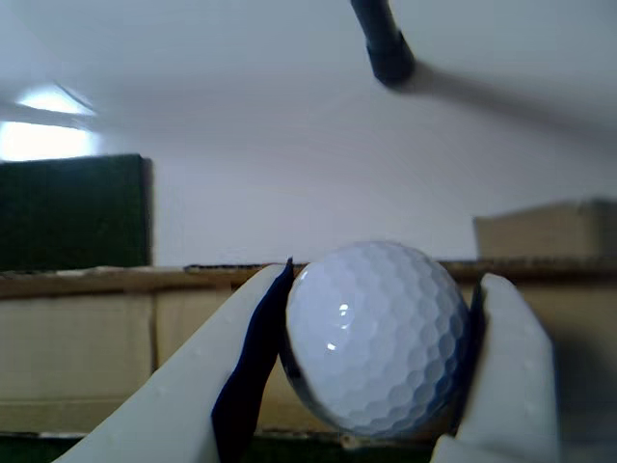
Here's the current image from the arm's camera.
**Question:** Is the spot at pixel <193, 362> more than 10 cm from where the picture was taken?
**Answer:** No.

